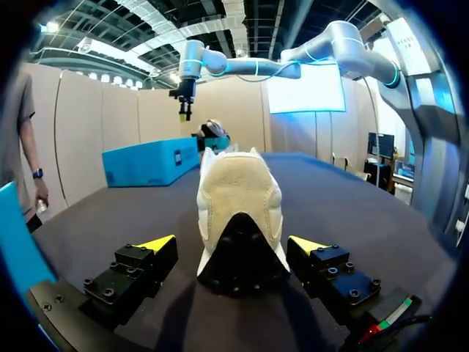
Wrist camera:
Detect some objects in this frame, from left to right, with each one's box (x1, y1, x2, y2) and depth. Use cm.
- blue cardboard box: [102, 137, 199, 187], 42.8 cm
- white shoe: [197, 148, 289, 276], 10.3 cm
- blue cardboard box: [204, 136, 230, 153], 199.2 cm
- white display screen: [267, 62, 345, 114], 137.4 cm
- chair: [333, 153, 347, 171], 171.0 cm
- chair: [344, 158, 371, 181], 146.0 cm

